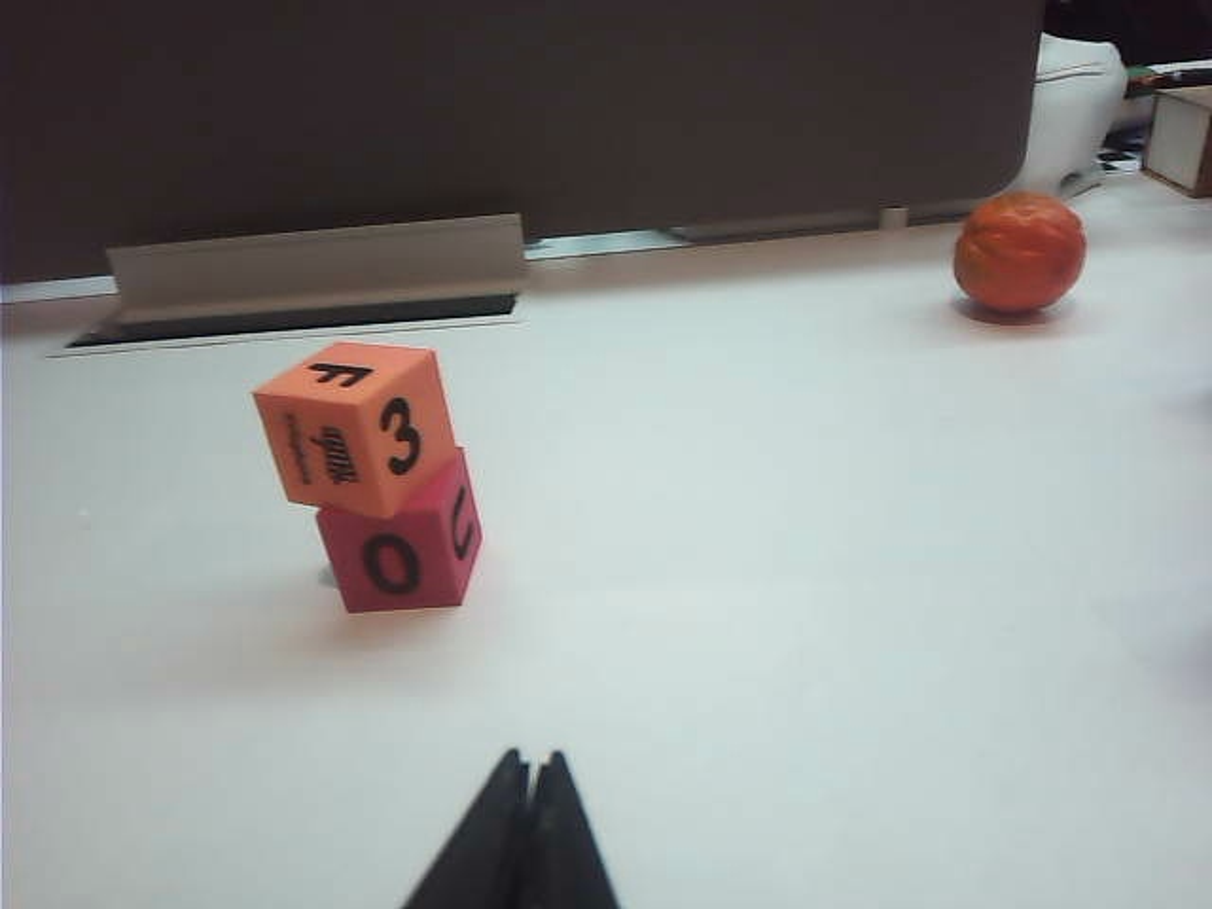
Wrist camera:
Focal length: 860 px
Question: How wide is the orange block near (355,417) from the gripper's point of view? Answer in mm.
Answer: I'd put it at 69 mm.

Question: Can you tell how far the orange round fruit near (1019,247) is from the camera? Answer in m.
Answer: That's 0.526 m.

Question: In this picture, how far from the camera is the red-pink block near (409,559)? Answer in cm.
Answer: About 35.2 cm from the camera.

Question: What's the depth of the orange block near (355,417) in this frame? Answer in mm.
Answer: Around 315 mm.

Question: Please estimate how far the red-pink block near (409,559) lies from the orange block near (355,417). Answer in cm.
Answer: Somewhere around 6.8 cm.

